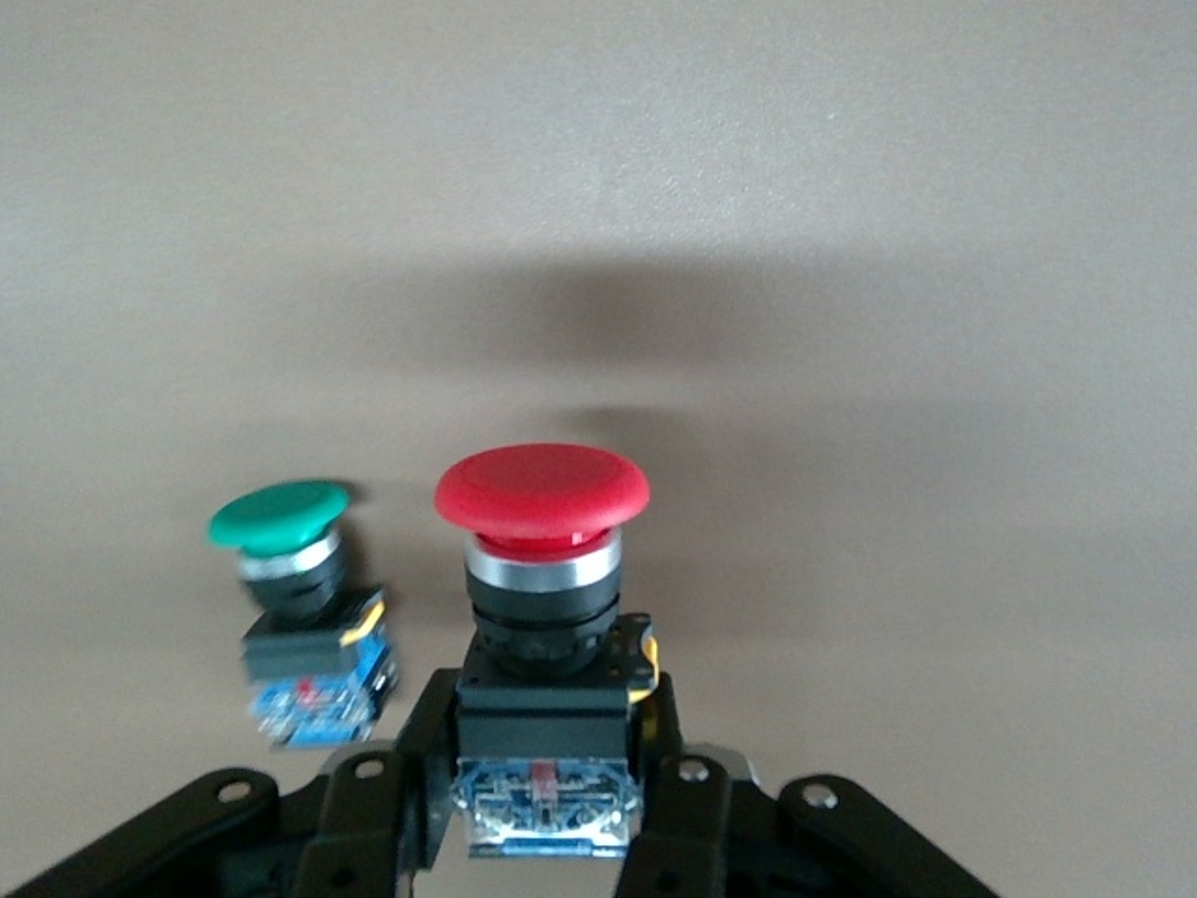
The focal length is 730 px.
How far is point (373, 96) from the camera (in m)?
0.20
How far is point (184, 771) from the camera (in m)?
0.27
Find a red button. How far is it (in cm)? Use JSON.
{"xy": [533, 496], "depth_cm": 12.6}
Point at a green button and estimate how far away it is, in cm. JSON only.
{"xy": [281, 519], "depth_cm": 20.3}
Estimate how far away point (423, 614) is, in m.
0.24
